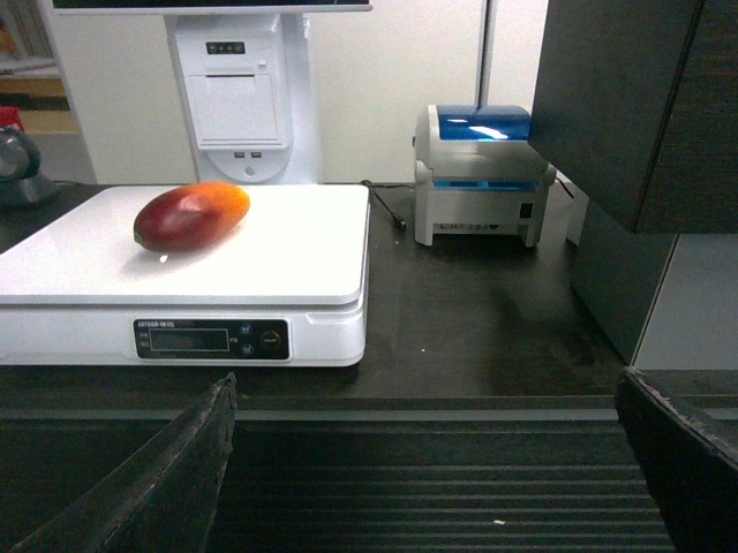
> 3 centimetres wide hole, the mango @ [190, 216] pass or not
No
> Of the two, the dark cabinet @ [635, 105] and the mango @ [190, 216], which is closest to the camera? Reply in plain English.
Looking at the dark cabinet @ [635, 105] and the mango @ [190, 216], what sits nearer the lens is the dark cabinet.
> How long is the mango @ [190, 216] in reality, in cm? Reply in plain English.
A ruler laid along the mango @ [190, 216] would read about 11.1 centimetres.
